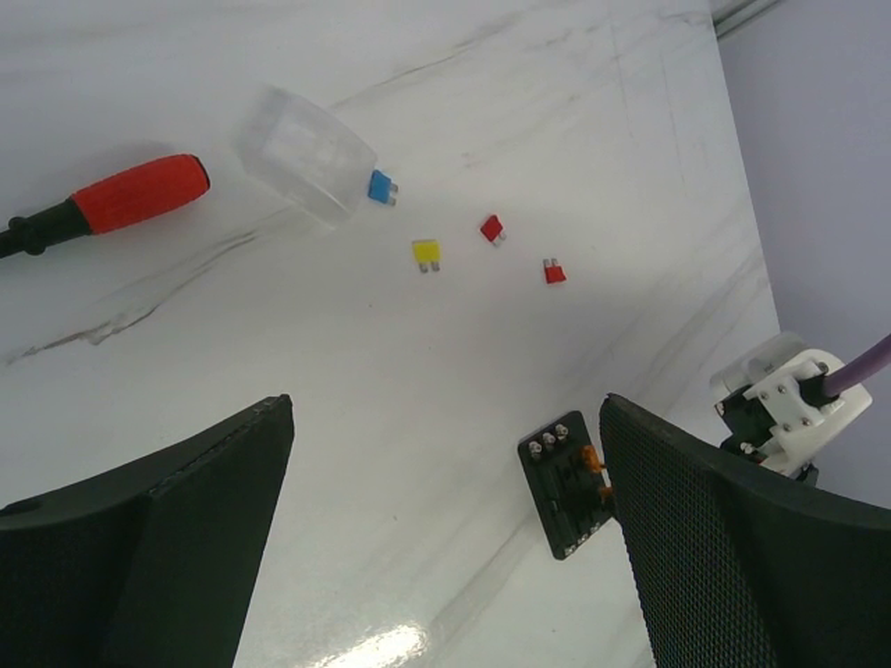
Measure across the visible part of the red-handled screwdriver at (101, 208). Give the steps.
Real size ≈ 2.0 cm
Edge pixels: (93, 185), (109, 232)
Apparent size = √((109 - 93)² + (232 - 185)²) = 50 px
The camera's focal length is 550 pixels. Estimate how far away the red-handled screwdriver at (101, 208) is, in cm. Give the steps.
Depth = focal length × real size / apparent size = 550 × 2.0 / 50 = 22.0 cm
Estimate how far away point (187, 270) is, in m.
0.26
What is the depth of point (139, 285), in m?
0.25
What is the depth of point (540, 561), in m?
0.36
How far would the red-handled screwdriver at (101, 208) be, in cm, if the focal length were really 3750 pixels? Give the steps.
Depth = focal length × real size / apparent size = 3750 × 2.0 / 50 = 150.0 cm
